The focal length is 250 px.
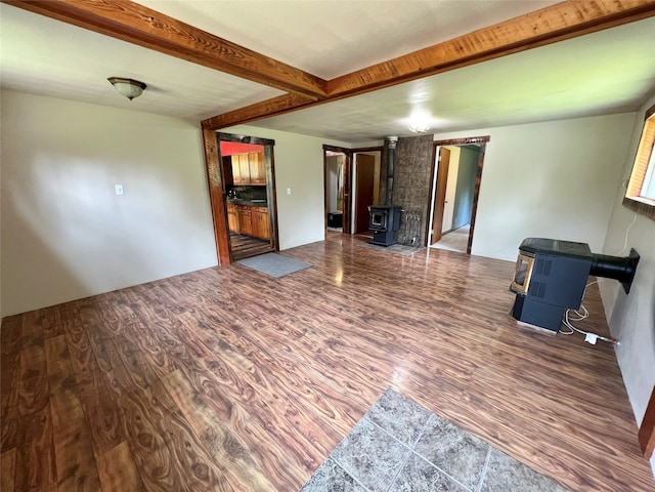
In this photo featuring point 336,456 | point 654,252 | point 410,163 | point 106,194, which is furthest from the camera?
point 410,163

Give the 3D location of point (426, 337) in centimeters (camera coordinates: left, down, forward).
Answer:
(-91, 84, 234)

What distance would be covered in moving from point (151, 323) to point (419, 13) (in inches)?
130

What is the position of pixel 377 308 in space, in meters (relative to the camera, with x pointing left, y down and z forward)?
(-0.56, 0.70, 2.88)

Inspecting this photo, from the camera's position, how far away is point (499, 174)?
4.32 meters

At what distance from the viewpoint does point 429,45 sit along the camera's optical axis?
1.66 metres

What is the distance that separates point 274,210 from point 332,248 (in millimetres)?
1419

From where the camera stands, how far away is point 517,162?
413cm

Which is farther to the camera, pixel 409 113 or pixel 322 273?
pixel 322 273

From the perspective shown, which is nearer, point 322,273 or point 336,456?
point 336,456

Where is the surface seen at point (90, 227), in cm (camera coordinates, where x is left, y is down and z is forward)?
(288, -23, 309)

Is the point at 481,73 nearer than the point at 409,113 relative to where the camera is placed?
Yes

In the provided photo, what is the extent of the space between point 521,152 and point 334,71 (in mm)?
3666

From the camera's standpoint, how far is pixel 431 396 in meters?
1.72

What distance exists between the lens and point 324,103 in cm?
241

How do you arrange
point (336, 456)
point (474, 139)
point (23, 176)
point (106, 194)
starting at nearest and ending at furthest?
point (336, 456), point (23, 176), point (106, 194), point (474, 139)

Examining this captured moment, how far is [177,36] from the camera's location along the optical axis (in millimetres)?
1390

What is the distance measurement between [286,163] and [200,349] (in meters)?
3.76

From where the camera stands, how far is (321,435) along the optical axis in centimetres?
146

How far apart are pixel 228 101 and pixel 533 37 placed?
270 cm

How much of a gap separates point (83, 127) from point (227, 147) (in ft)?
11.7

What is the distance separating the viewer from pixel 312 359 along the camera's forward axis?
2.07 metres

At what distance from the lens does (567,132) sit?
144 inches
